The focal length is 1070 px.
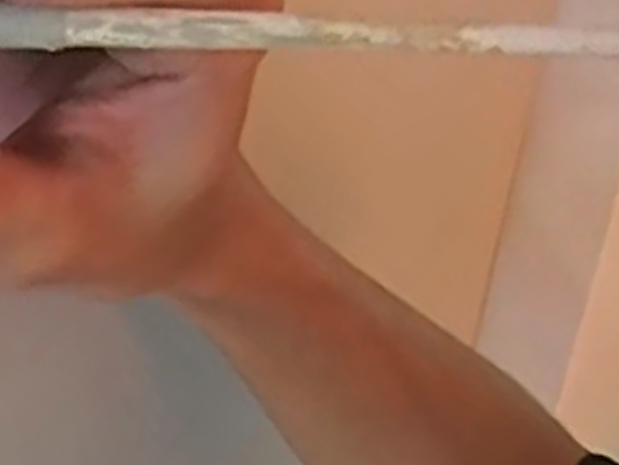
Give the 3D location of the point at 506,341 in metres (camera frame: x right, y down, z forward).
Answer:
(0.123, 0.068, 0.676)

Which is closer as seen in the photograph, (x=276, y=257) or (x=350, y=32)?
(x=350, y=32)

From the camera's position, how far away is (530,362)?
2.217ft

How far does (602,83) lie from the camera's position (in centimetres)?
57.0

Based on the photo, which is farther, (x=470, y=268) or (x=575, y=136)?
(x=470, y=268)

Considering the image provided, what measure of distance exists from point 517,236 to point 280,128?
0.507ft

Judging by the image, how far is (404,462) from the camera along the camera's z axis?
34.0 centimetres

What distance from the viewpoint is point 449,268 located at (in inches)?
26.06

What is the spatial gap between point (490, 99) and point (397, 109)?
0.173ft

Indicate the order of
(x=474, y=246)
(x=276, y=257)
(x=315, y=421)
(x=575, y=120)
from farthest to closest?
(x=474, y=246), (x=575, y=120), (x=315, y=421), (x=276, y=257)

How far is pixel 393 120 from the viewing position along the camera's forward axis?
0.62m

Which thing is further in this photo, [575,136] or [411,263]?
[411,263]

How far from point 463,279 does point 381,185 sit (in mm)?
79

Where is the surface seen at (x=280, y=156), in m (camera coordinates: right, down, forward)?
(-0.018, -0.045, 0.646)

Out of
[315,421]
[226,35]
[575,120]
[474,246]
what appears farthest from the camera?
[474,246]

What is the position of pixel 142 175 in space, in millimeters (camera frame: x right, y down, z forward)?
(-30, -10, 190)

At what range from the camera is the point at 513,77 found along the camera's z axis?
58.2 centimetres

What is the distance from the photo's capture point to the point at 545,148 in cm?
61.0

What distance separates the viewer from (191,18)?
0.16m

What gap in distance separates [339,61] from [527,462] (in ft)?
0.94

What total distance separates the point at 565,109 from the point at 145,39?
1.498ft

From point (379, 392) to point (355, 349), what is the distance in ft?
0.08

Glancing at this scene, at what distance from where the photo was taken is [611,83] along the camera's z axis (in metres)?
0.57
